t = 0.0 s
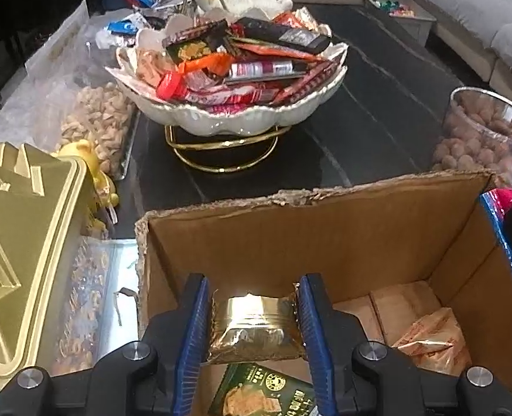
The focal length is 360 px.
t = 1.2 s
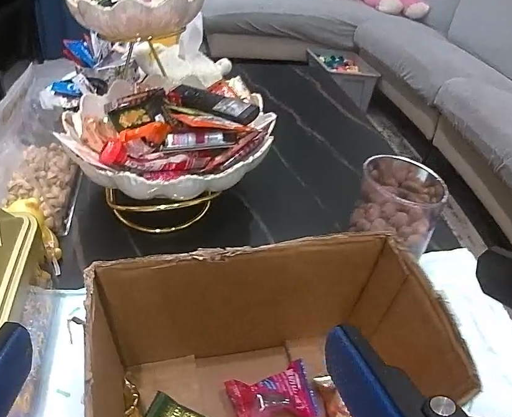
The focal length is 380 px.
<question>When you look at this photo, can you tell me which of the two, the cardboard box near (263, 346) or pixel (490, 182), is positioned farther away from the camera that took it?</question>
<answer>pixel (490, 182)</answer>
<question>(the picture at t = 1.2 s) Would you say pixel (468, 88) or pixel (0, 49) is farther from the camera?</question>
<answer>pixel (0, 49)</answer>
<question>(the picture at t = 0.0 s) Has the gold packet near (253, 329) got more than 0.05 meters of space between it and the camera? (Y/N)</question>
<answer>Y</answer>
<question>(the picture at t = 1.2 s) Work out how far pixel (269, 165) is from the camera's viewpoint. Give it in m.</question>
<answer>0.623</answer>
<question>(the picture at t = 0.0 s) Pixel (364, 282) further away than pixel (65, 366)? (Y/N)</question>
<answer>Y</answer>
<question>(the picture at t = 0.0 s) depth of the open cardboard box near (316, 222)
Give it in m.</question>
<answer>0.210</answer>
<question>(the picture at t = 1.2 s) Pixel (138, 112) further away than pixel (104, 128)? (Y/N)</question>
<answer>Y</answer>
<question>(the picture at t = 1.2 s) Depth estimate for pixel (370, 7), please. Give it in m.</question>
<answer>1.945</answer>
